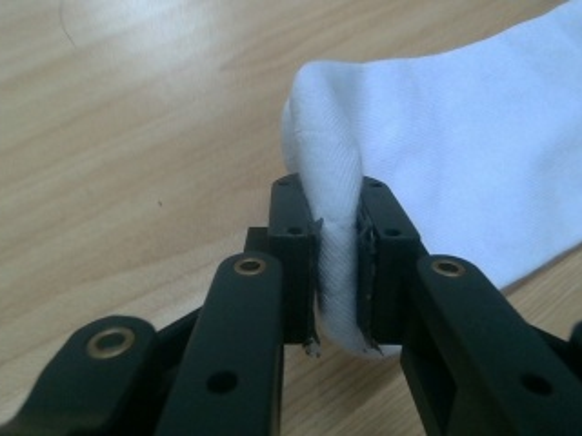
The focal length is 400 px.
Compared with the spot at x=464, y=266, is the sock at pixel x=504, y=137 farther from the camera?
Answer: yes
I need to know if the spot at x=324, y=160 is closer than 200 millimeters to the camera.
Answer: yes
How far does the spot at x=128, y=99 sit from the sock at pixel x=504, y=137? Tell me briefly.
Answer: Roughly 146 millimeters in a straight line.
